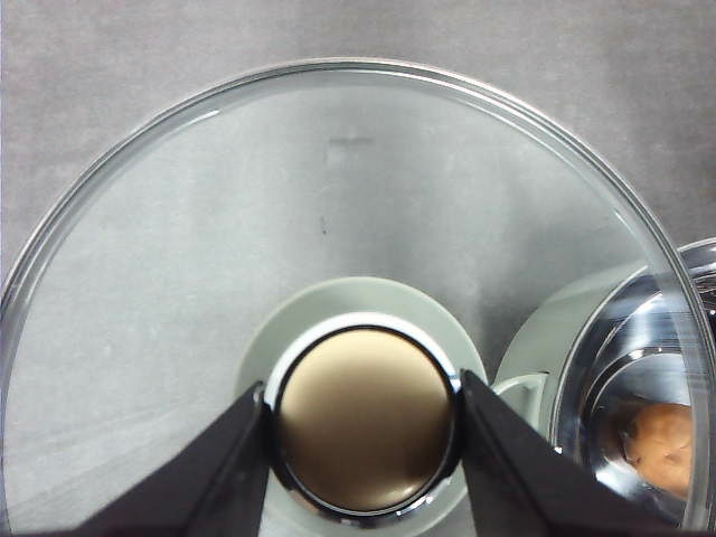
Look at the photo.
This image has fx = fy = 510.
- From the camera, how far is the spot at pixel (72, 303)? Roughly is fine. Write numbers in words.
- Forty centimetres.
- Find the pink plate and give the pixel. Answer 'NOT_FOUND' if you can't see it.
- NOT_FOUND
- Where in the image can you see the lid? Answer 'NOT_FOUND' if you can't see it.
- (336, 223)
